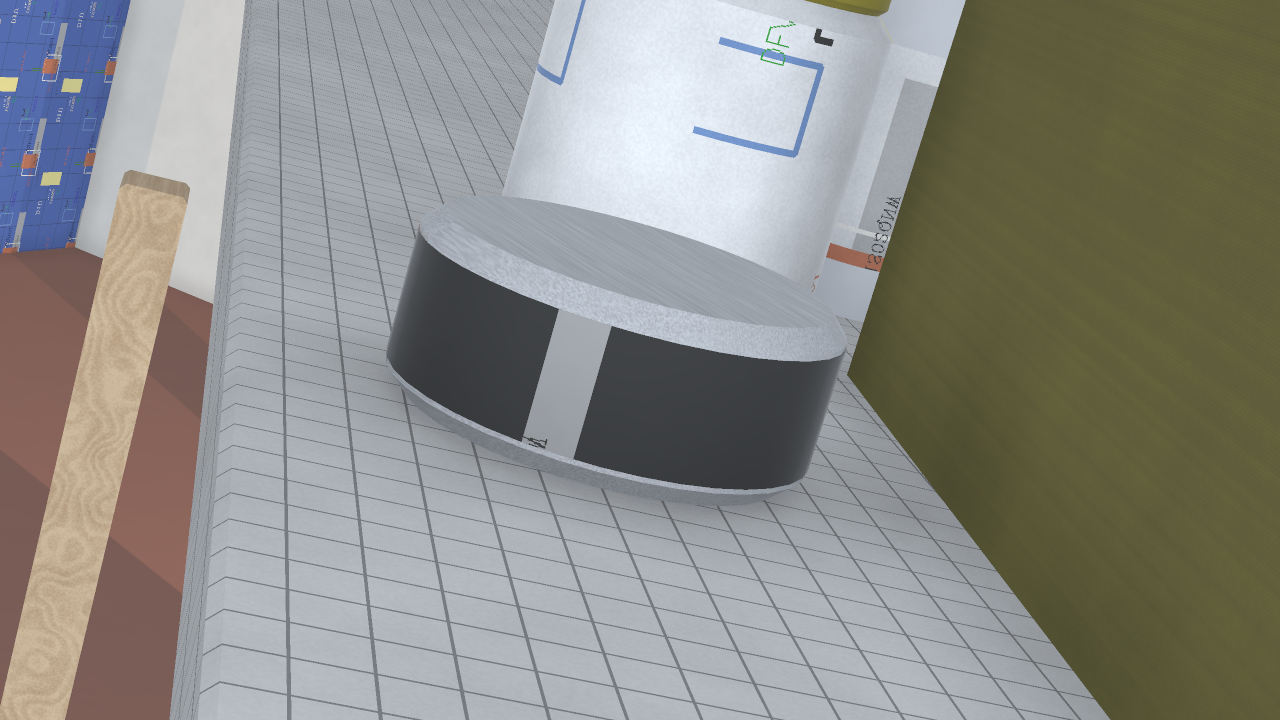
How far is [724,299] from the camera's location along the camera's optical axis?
0.398 m

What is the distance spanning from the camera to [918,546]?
40.6 cm

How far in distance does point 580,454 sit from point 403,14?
68.6 cm

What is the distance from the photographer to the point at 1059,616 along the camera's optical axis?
37.2 centimetres

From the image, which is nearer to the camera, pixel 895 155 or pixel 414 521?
pixel 414 521

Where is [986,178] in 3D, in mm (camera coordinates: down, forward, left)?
(-39, 466, -75)

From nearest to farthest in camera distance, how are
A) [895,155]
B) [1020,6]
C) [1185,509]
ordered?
[1185,509], [1020,6], [895,155]

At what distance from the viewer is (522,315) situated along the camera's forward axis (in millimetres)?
378

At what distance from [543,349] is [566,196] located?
0.148m

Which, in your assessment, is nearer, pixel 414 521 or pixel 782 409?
pixel 414 521

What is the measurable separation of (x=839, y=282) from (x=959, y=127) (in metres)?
0.115

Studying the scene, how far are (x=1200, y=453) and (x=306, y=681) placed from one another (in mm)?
146

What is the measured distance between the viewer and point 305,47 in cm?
82.6

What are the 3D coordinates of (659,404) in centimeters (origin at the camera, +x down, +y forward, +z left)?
(0.8, 37.7, -0.3)

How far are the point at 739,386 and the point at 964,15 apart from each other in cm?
16.6

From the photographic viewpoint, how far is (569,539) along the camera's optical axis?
353 mm

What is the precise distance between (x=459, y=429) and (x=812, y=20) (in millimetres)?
166

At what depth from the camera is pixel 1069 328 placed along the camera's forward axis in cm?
39.9

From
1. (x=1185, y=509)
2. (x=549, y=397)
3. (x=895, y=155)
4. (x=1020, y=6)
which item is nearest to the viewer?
(x=1185, y=509)

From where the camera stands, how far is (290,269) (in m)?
0.477

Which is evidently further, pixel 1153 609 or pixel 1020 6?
pixel 1020 6

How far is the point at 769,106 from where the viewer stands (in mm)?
507

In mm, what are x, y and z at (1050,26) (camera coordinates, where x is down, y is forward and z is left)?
(-69, 449, -86)
